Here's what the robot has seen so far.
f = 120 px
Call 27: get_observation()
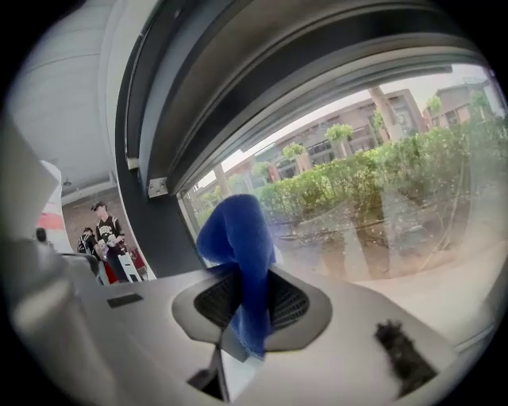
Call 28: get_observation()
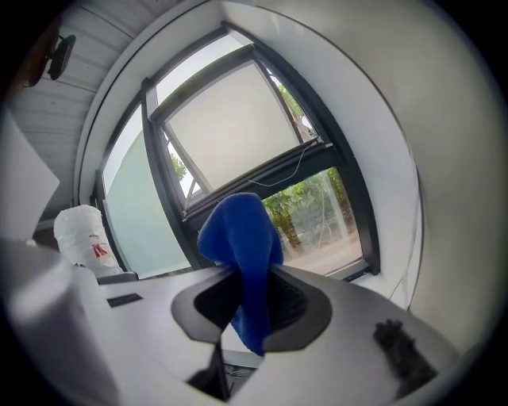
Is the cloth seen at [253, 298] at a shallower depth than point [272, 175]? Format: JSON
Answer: {"result": true}
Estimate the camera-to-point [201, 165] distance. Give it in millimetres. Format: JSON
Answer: {"result_mm": 803}
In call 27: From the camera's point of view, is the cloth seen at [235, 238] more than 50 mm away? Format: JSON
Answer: {"result": true}
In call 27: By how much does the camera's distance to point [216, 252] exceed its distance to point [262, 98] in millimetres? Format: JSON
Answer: {"result_mm": 42}
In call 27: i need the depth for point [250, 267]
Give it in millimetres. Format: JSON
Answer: {"result_mm": 85}
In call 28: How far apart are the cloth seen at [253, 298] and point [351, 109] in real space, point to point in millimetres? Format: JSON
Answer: {"result_mm": 524}
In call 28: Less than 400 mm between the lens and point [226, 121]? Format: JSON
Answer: {"result": false}
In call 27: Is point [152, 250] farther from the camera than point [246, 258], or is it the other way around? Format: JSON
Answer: {"result": "point [152, 250]"}
